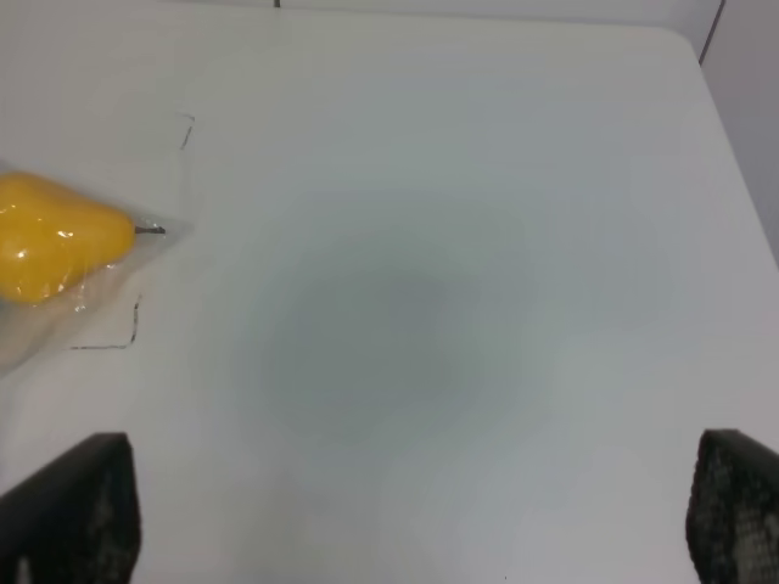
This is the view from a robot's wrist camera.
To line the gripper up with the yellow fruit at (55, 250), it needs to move 185 mm to the left.
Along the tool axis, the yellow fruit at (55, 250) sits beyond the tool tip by 286 mm.
